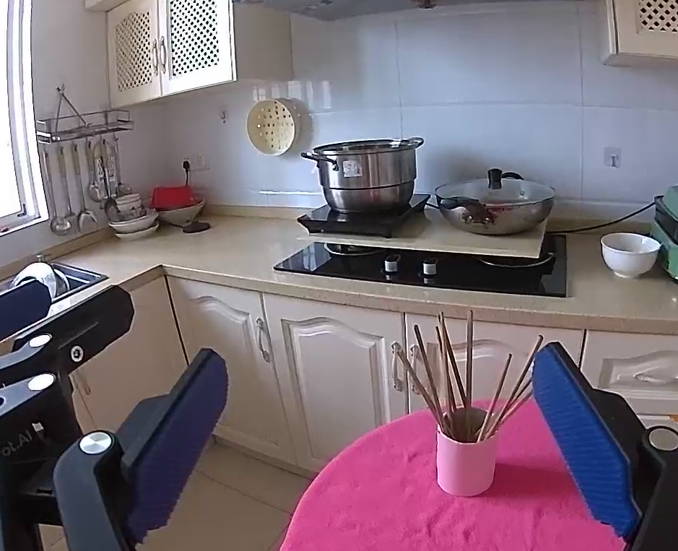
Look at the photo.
<question>is point (159, 150) more distant from the lens than point (415, 196)
(Y/N)</question>
<answer>Y.</answer>
<question>Is point (109, 46) or is point (597, 120) the farther one from the camera?</question>
<answer>point (109, 46)</answer>
<question>Need the closer of point (276, 172) and point (289, 396) to the camera.</question>
<answer>point (289, 396)</answer>
<question>depth of point (320, 137)
(in m) Digits only.</question>
<answer>1.58</answer>
<question>Point (159, 150) to point (320, 137), how far (m)? Digits only.</question>
<answer>0.83</answer>
